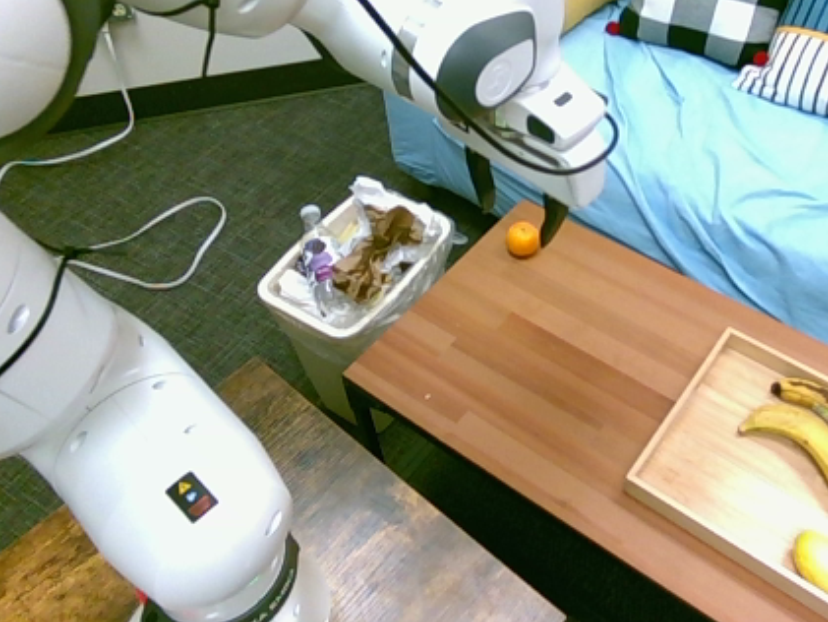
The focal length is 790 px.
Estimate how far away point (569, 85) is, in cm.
75.8
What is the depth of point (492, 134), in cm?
82.4
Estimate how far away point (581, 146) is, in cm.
75.5
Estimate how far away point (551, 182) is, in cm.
80.4
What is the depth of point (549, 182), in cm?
80.6
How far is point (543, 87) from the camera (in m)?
0.734
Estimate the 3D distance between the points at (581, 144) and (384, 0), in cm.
22.5
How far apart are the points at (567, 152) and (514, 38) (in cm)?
14.6
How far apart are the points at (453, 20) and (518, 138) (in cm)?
19.3
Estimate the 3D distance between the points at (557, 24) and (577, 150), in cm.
11.9
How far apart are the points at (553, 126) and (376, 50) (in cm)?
17.7
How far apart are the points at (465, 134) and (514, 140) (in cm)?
7.4
